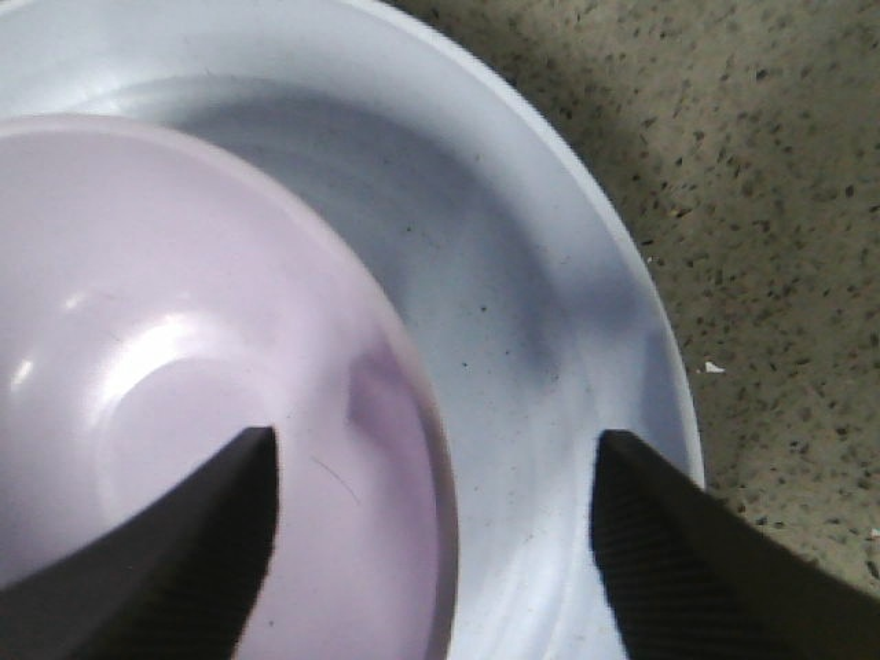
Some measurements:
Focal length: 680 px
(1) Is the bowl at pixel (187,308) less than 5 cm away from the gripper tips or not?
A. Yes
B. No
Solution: B
